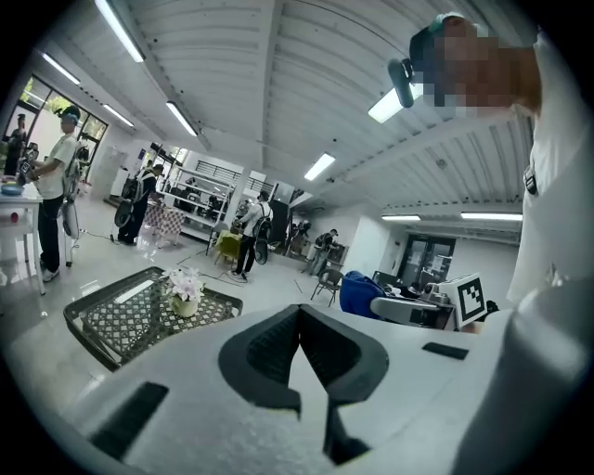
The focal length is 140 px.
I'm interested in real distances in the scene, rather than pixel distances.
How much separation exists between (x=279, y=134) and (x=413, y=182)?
2.814 m

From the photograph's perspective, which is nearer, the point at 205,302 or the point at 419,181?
the point at 205,302

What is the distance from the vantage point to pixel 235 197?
3.905m

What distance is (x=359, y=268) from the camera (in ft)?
13.524

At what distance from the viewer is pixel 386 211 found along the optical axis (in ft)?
12.890

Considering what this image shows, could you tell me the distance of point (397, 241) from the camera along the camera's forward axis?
446.4 cm

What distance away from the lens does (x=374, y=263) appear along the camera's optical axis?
166.95 inches

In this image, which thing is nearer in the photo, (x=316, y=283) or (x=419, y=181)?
(x=419, y=181)

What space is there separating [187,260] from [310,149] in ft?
10.530

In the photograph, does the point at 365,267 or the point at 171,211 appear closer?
the point at 171,211

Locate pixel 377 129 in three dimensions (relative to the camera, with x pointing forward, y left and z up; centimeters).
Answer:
(151.2, -110.4, 148.8)

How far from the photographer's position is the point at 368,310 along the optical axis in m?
0.183

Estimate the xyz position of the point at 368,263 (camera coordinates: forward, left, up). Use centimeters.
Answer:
(418.2, -225.3, -88.5)

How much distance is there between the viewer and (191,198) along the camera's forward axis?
339.3cm

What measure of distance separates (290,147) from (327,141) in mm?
905

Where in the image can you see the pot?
(185, 303)

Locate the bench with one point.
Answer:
(122, 319)

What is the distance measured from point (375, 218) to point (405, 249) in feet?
6.557

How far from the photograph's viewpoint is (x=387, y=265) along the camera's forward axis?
174.87 inches
